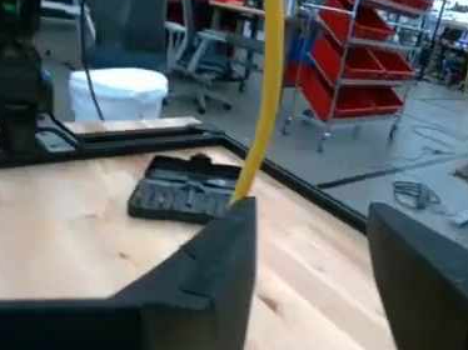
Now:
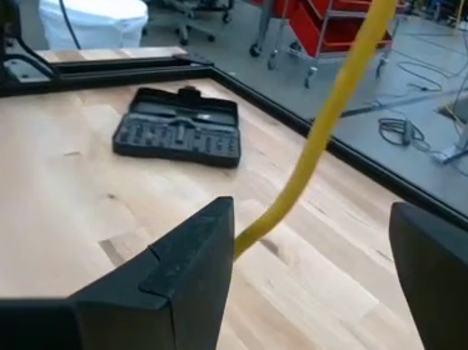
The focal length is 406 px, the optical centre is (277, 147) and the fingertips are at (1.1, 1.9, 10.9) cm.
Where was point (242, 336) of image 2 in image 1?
out of view
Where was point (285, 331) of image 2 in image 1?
out of view
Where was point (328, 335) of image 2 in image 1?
out of view
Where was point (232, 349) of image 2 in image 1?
out of view
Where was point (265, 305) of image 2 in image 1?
out of view
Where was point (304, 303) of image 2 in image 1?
out of view
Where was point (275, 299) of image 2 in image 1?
out of view
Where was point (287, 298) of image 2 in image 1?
out of view
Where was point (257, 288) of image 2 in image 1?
[258, 344]
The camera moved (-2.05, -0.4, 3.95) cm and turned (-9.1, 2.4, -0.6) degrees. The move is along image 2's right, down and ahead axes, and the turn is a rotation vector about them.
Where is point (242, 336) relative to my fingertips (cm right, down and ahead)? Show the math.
Match in image 1: out of view, so can't triangulate
Depth by eye ≈ 30.9 cm
Right of the camera = (x − centre x) × depth ÷ focal length = (242 − 277) × 30.9 ÷ 406 = -2.7 cm
Down from the camera = (y − centre y) × depth ÷ focal length = (336 − 147) × 30.9 ÷ 406 = 14.4 cm
From the fingertips = (right, down, depth) − fingertips = (-2.7, 14.4, 30.9) − (1.1, 1.9, 10.9) = (-3.8, 12.5, 20.0) cm
Would the fingertips close on that exact spot? no
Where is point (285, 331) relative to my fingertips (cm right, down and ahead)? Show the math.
Match in image 1: out of view, so can't triangulate
Depth by eye ≈ 32.2 cm
Right of the camera = (x − centre x) × depth ÷ focal length = (285 − 277) × 32.2 ÷ 406 = 0.6 cm
Down from the camera = (y − centre y) × depth ÷ focal length = (331 − 147) × 32.2 ÷ 406 = 14.6 cm
From the fingertips = (right, down, depth) − fingertips = (0.6, 14.6, 32.2) − (1.1, 1.9, 10.9) = (-0.5, 12.7, 21.3) cm
Would the fingertips close on that exact spot? no
